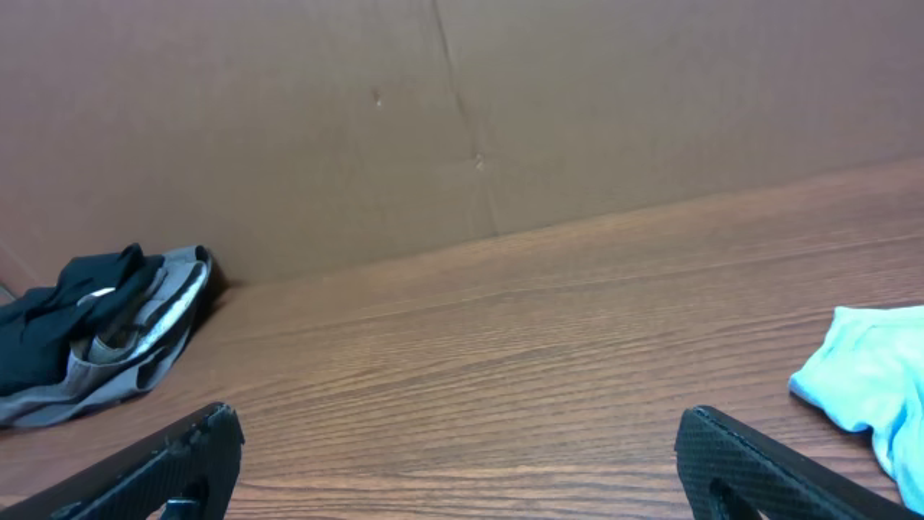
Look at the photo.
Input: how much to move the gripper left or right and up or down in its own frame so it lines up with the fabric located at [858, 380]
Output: 23.2 centimetres to the right, 10.6 centimetres down.
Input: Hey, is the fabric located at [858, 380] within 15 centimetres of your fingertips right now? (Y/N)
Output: N.
